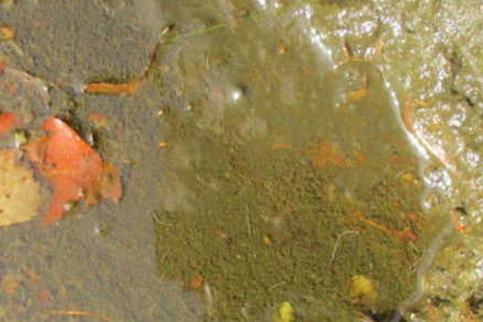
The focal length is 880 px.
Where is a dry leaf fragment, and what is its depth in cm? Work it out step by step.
Location: (71, 170)
Edges: (44, 123), (98, 200)
Apparent size = √((98 - 44)² + (200 - 123)²) = 94 px
Physical size ≈ 3.2 cm
Distance from the camera = focal length · physical size / apparent size = 880 · 3.2 / 94 = 30.0 cm
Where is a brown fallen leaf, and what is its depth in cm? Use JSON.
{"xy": [0, 195], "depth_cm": 29.7}
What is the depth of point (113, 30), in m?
0.296
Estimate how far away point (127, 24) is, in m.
0.297
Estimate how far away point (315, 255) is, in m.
0.297
